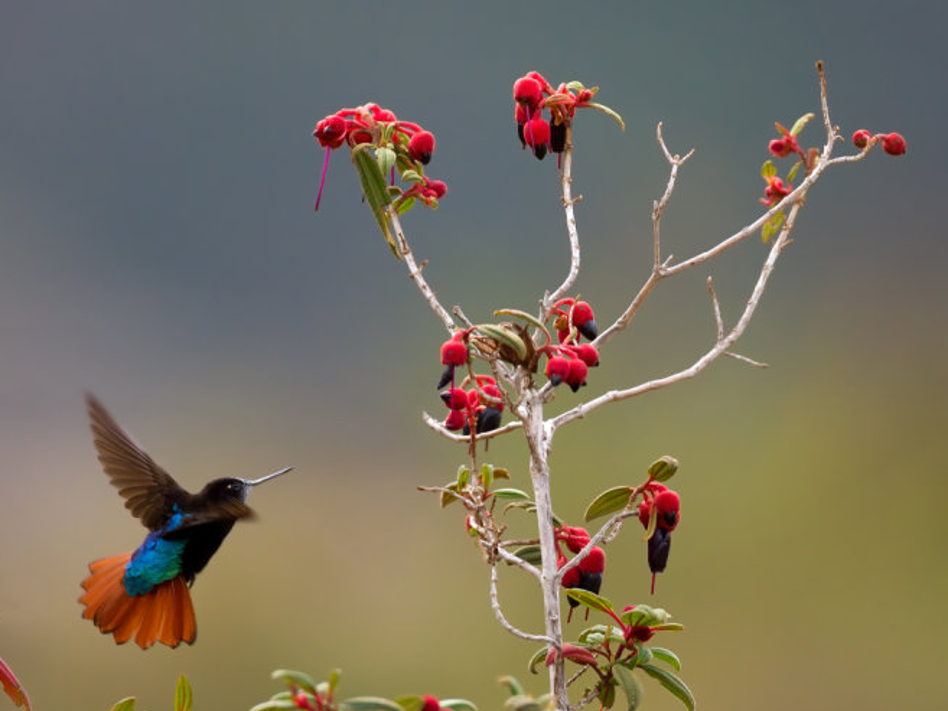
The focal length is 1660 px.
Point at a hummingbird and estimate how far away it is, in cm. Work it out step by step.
Location: (166, 542)
Edges: (149, 646), (160, 467)
Size in the image = √((160 − 149)² + (646 − 467)²) = 179 px
True size ≈ 11.2 cm
Distance from the camera = focal length × true size ÷ size in the image = 1660 × 11.2 ÷ 179 = 103.9 cm
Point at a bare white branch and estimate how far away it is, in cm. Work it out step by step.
Location: (419, 273)
Edges: (387, 209), (450, 332)
Size in the image = √((450 − 387)² + (332 − 209)²) = 138 px
True size ≈ 6.9 cm
Distance from the camera = focal length × true size ÷ size in the image = 1660 × 6.9 ÷ 138 = 83.0 cm
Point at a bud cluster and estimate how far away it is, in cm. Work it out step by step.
Location: (385, 146)
Edges: (328, 116), (446, 185)
Size in the image = √((446 − 328)² + (185 − 116)²) = 137 px
True size ≈ 7.1 cm
Distance from the camera = focal length × true size ÷ size in the image = 1660 × 7.1 ÷ 137 = 86.0 cm
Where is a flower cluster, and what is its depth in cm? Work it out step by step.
Location: (518, 351)
Edges: (442, 398), (595, 322)
Size in the image = √((595 − 442)² + (398 − 322)²) = 171 px
True size ≈ 8.2 cm
Distance from the camera = focal length × true size ÷ size in the image = 1660 × 8.2 ÷ 171 = 79.6 cm
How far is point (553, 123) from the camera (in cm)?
85.9
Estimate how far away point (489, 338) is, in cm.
79.2
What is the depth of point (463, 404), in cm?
81.3
